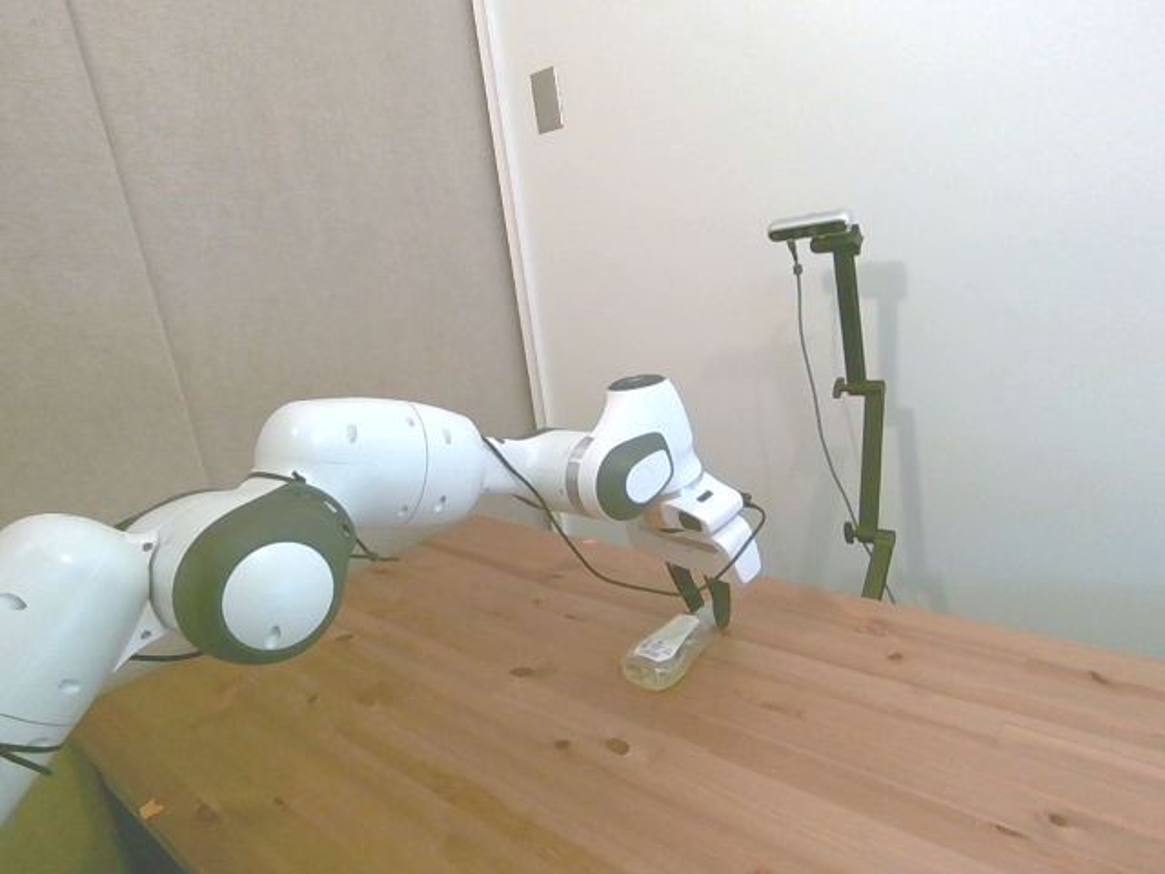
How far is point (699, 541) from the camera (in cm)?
84.1
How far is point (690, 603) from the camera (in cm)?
93.6
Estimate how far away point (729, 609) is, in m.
0.895
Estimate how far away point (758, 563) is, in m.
0.816
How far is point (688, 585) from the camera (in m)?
0.930
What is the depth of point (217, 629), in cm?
42.7
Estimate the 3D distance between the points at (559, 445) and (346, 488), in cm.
30.2
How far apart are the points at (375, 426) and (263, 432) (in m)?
0.082
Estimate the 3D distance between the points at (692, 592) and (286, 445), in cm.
58.4
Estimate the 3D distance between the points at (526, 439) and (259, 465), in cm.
33.7
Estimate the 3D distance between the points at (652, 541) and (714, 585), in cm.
9.8
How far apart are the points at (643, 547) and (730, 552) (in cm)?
17.5
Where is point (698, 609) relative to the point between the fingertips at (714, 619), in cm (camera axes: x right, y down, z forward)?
-1.9, -1.1, 1.2
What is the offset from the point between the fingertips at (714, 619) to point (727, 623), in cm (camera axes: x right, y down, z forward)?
1.0, -0.3, -3.1
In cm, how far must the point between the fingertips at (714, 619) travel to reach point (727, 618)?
3.8
